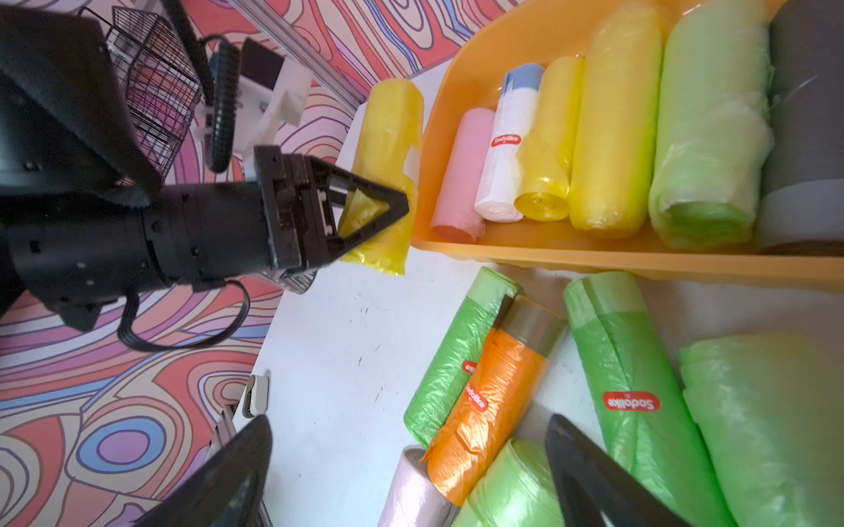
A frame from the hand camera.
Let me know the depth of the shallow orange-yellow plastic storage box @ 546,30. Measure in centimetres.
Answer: 29.6 cm
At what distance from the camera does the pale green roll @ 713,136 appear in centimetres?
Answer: 16.1 cm
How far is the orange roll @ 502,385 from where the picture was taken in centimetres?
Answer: 21.5 cm
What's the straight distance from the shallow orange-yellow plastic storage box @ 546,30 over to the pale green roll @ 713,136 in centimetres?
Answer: 20.7 cm
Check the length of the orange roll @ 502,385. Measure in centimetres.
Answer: 14.7 cm
